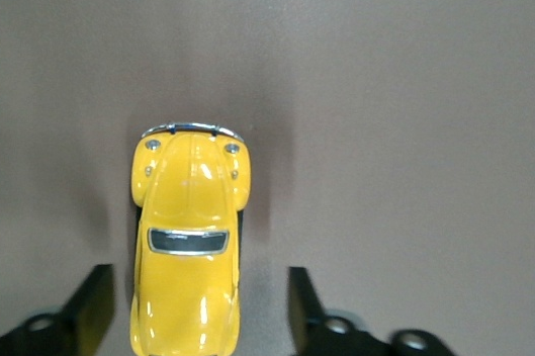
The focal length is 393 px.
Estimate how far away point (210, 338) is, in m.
0.14
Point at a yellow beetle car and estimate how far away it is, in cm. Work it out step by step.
Pixel: (188, 250)
Edges: (136, 251), (239, 252)
Span in the image = sqrt((239 - 136)**2 + (252 - 251)**2) = 103 px
Actual span ~ 3.8 cm
Distance from the camera = focal length * actual span / span in the image = 393 * 3.8 / 103 = 14.5 cm
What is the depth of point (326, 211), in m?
0.17
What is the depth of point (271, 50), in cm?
16.3
